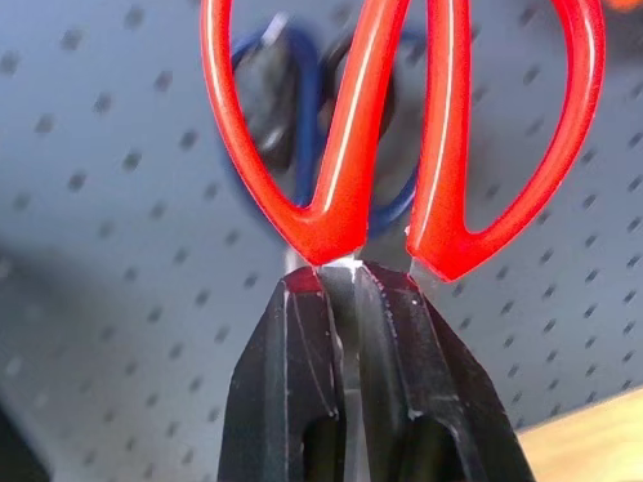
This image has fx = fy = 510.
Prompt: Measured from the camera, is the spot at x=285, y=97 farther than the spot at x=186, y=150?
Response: no

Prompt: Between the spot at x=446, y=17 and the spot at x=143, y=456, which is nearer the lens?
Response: The spot at x=446, y=17 is closer.

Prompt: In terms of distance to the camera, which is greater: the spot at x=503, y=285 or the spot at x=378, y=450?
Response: Looks like the spot at x=503, y=285.

